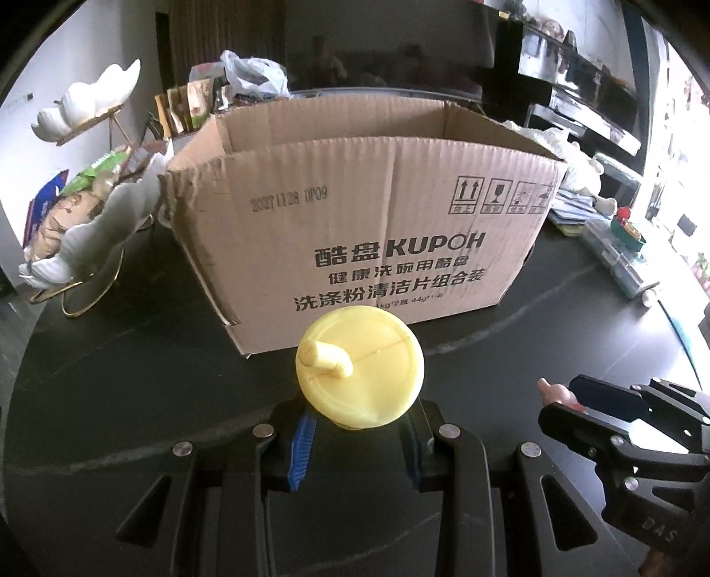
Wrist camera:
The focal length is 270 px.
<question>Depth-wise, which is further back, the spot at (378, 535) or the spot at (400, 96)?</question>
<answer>spot at (400, 96)</answer>
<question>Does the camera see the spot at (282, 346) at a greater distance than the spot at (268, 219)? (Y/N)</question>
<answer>Y.</answer>
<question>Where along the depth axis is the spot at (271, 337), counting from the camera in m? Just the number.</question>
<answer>0.185</answer>
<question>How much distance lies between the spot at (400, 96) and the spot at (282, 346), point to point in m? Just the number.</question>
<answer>0.241</answer>
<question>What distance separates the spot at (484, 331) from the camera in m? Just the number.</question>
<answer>0.218</answer>
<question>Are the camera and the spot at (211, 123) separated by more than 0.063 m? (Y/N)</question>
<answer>Y.</answer>
